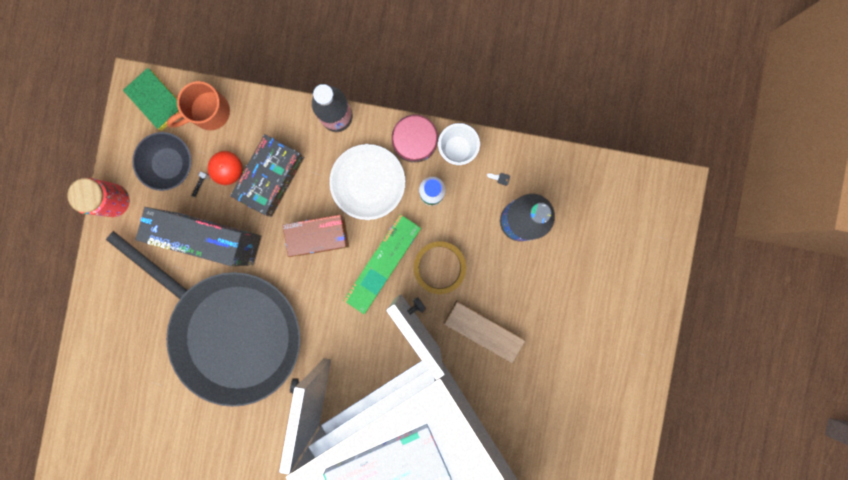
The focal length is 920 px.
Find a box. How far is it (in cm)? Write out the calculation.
Position in the image: (382, 264)
Edge pixels: (353, 307), (410, 221)
Span in the image = √((410 - 353)² + (307 - 221)²) = 103 px
True span ≈ 18.5 cm
Distance from the camera = focal length · true span / span in the image = 920 · 18.5 / 103 = 165.2 cm
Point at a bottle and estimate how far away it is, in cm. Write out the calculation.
Position in the image: (527, 218)
Edge pixels: (516, 199), (539, 237)
Span in the image = √((539 - 516)² + (237 - 199)²) = 44 px
True span ≈ 7.3 cm
Distance from the camera = focal length · true span / span in the image = 920 · 7.3 / 44 = 152.6 cm
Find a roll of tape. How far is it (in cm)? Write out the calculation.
Position in the image: (457, 280)
Edge pixels: (413, 267), (465, 267)
Span in the image = 465 - 413 = 52 px
True span ≈ 9.8 cm
Distance from the camera = focal length · true span / span in the image = 920 · 9.8 / 52 = 173.4 cm
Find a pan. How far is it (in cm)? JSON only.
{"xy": [226, 333], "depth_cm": 169.4}
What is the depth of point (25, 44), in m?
2.529
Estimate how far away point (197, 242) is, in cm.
150.4
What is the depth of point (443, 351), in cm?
169.8
